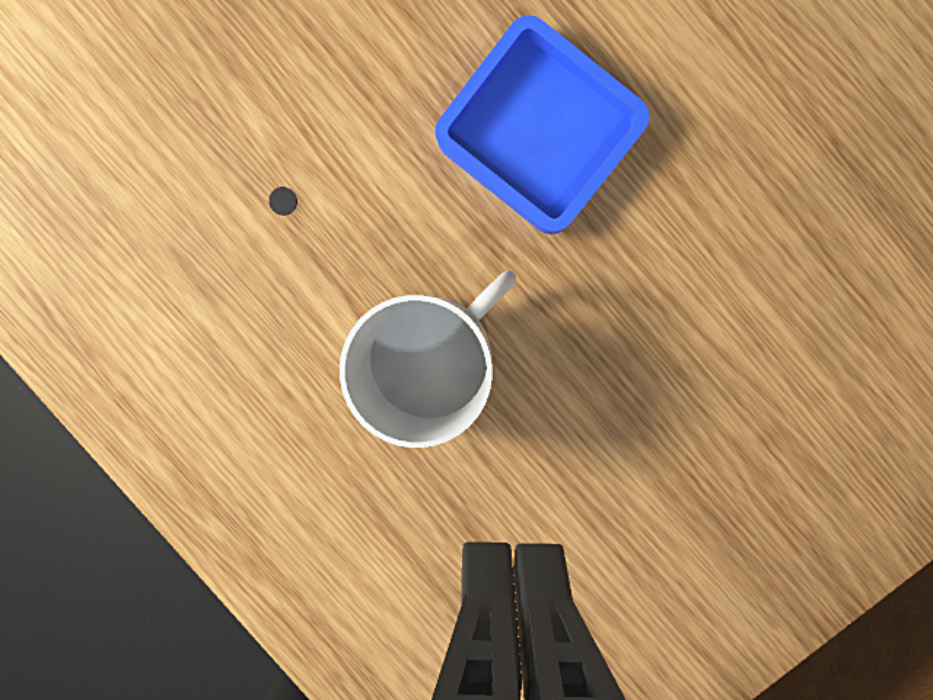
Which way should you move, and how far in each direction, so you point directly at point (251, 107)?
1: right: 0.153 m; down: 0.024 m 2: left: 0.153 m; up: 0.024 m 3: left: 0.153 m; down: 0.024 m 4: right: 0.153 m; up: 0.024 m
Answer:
2
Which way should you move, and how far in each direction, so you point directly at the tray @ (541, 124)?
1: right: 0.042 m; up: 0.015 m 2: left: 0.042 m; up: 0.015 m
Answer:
1
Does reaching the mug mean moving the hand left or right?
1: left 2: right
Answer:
1
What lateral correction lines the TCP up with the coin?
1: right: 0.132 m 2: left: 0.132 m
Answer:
2
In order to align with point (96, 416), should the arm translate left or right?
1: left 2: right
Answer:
1
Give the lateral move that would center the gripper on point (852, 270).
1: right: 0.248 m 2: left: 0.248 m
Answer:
1
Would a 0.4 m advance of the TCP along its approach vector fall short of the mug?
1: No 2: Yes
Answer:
1
